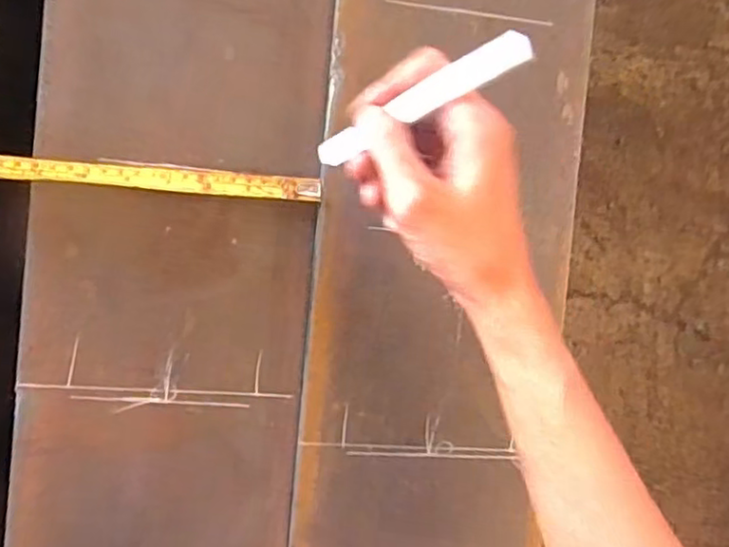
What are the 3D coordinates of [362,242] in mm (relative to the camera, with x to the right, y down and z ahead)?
(-4, -21, 445)

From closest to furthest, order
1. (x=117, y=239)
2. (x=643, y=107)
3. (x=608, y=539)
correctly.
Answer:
(x=608, y=539) → (x=117, y=239) → (x=643, y=107)

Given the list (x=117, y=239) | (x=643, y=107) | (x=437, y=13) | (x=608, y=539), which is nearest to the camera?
(x=608, y=539)

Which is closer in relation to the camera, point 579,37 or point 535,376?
point 535,376

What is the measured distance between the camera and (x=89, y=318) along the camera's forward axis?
40.5cm

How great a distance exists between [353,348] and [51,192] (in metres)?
0.219

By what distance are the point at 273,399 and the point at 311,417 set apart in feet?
0.092

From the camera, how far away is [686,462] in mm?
1656

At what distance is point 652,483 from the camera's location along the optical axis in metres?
1.628

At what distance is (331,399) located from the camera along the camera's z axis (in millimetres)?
451

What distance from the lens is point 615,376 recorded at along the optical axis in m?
1.574

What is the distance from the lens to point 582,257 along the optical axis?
1536mm

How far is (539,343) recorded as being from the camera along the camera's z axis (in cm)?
33.6

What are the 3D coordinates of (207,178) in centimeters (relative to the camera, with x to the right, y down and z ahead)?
(-10.2, -6.1, 41.5)

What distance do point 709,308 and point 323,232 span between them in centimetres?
146.6

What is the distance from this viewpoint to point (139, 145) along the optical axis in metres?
0.408

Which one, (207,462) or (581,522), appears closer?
(581,522)

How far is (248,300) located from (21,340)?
145mm

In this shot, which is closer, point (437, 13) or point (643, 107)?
point (437, 13)

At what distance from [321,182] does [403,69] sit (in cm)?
12.1

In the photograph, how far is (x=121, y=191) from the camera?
40.0 cm

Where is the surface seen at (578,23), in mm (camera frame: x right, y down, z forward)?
(144, -172, 473)

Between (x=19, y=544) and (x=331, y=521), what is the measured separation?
201 mm
